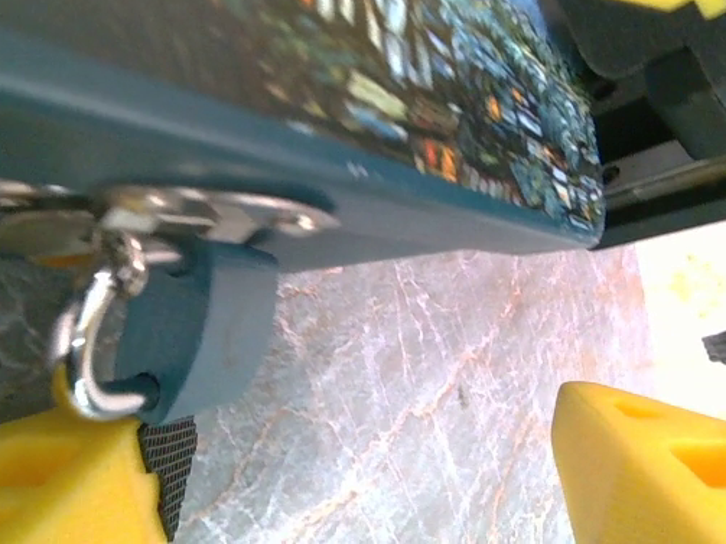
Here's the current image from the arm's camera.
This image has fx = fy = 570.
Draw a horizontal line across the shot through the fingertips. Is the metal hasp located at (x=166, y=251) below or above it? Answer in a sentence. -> In the shot, the metal hasp located at (x=166, y=251) is above the fingertips.
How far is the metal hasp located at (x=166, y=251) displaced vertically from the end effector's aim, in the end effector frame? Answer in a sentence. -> Jog 1.6 in up.
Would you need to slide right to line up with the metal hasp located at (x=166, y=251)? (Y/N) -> N.
